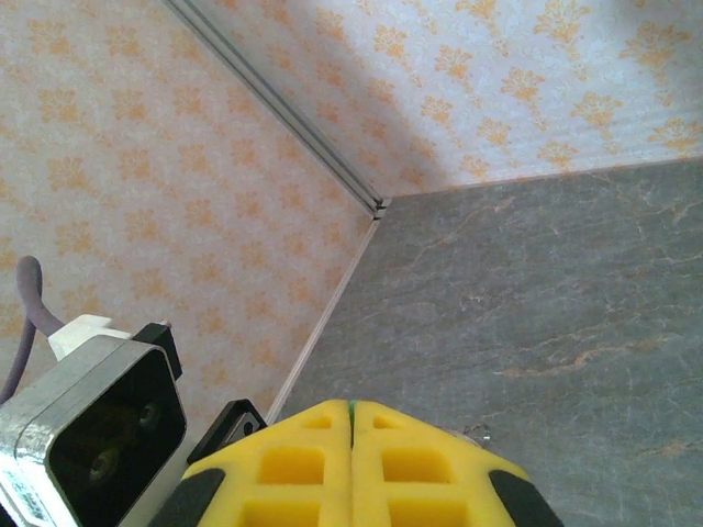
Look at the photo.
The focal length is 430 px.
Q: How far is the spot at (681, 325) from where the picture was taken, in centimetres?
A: Its depth is about 41.8 cm.
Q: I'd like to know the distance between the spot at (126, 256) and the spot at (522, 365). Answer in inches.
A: I'd say 23.4 in.
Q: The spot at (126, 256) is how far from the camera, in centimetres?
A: Depth: 66.9 cm.
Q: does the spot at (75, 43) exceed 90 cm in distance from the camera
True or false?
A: false
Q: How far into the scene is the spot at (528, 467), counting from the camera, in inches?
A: About 17.0 in.
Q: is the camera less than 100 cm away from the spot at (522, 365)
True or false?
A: true
